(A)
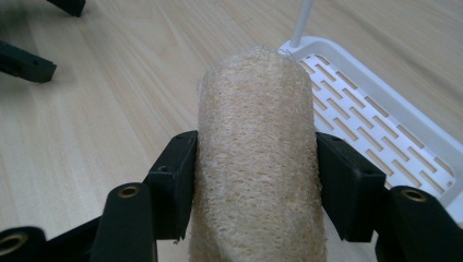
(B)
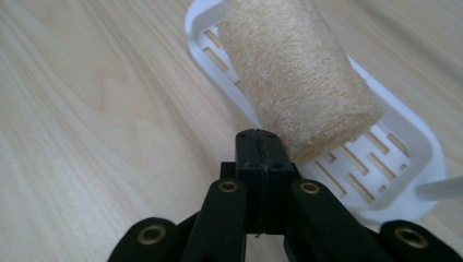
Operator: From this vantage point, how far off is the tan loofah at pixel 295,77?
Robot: roughly 10.6cm
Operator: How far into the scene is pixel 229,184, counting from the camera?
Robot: roughly 7.1cm
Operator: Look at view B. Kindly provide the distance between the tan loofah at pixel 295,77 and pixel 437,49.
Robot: roughly 12.4cm
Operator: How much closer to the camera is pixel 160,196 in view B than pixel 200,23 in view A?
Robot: 11.1cm
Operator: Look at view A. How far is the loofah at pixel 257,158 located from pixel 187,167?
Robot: roughly 2.3cm
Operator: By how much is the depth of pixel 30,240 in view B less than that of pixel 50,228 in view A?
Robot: 2.9cm
